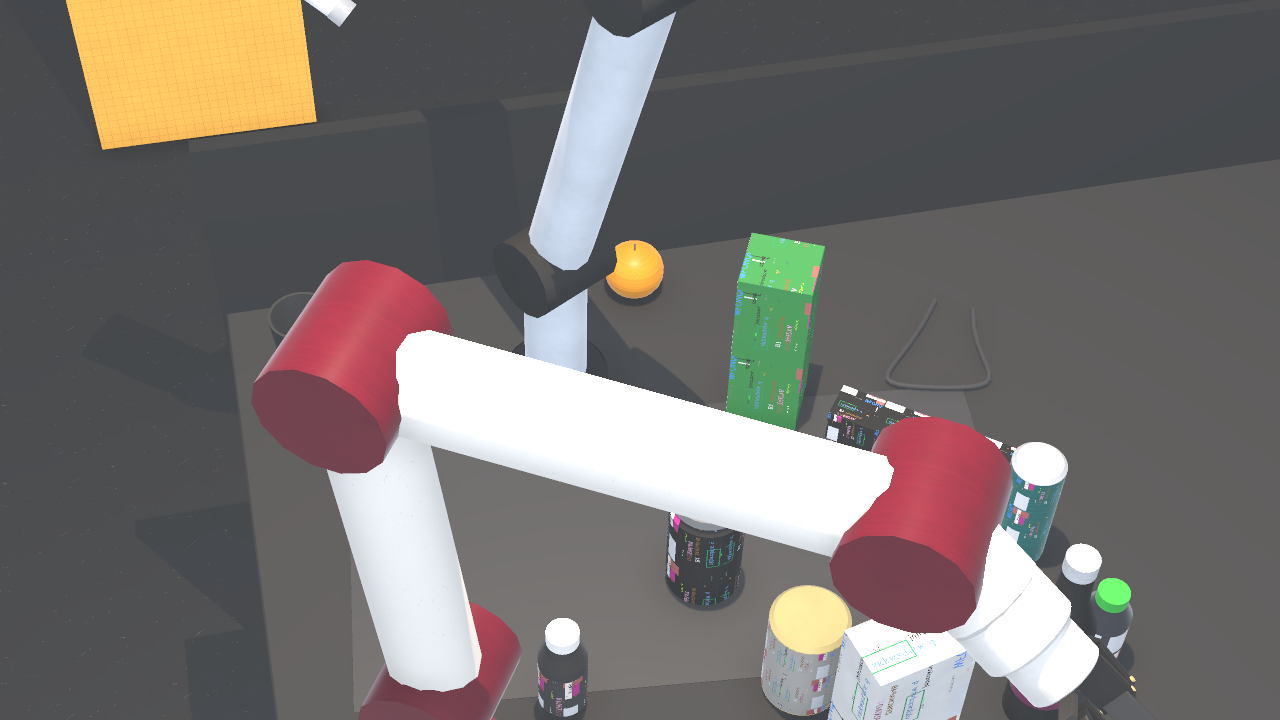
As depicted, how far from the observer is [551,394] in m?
1.259

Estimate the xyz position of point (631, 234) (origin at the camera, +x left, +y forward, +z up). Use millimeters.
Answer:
(10, 2273, 150)

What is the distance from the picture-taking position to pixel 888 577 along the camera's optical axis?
49.17 inches

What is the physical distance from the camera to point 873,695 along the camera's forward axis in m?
1.600

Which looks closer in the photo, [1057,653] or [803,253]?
[1057,653]

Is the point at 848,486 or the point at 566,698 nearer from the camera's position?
the point at 848,486

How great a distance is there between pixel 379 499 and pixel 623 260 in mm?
771

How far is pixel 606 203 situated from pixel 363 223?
19.65 inches

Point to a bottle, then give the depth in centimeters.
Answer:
[562, 672], 167.4 centimeters

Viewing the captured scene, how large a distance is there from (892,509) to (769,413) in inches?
28.76

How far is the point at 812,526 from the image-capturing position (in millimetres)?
1254

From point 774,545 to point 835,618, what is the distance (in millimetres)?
199

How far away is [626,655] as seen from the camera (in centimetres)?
178.9

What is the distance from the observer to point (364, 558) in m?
1.396

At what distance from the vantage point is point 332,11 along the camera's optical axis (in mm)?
2024

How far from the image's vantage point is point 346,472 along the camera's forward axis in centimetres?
129.2

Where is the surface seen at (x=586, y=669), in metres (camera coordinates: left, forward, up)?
(0.048, 1.696, -0.276)
